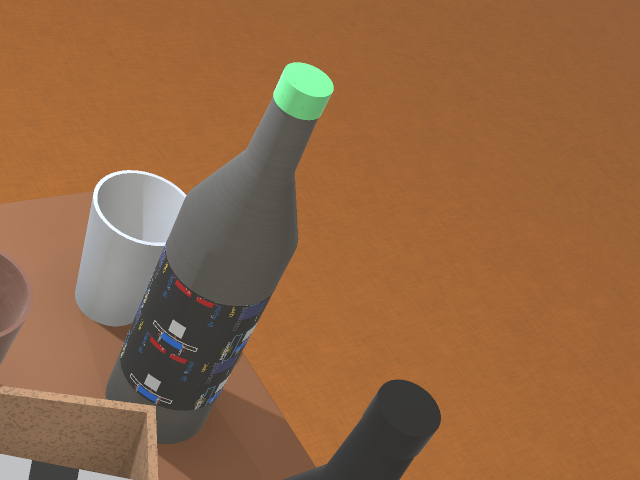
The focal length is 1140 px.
Operator: 0.42 m: is the cup @ 120,255 farther than that from the camera?
Robot: yes
Operator: what is distance between the cup @ 120,255 and the surface at 182,431
Tell me briefly.
Robot: roughly 0.131 m
Operator: How far does the bottle @ 220,267 lie from the point of view of this shot? Answer in a sentence.
Robot: Its depth is about 0.686 m.
